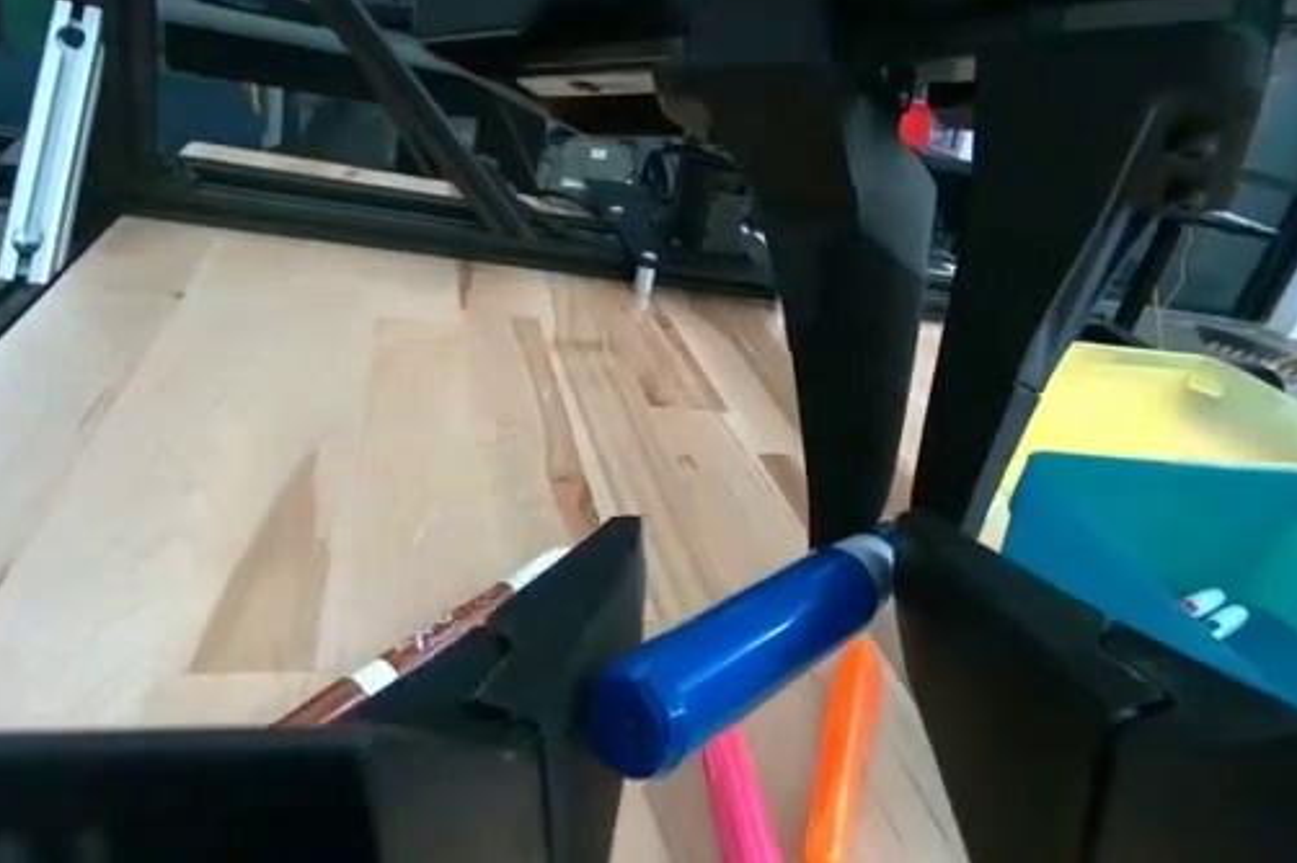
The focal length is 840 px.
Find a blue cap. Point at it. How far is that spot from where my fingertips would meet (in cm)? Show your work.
Where the fingertips would meet: at (774, 543), depth ≈ 10.9 cm
Blue cap: at (729, 655), depth ≈ 8.1 cm
Ahead = object depth − fingertip depth = 8.1 − 10.9 = -2.8 cm
Right of the fingertips ≈ -0.7 cm
Down from the fingertips ≈ 0.6 cm
Distance = √(ahead² + right² + down²) = √((-2.8)² + (-0.7)² + 0.6²) = 2.9 cm
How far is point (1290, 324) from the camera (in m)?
3.975
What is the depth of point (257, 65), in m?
0.807
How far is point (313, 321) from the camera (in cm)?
41.3
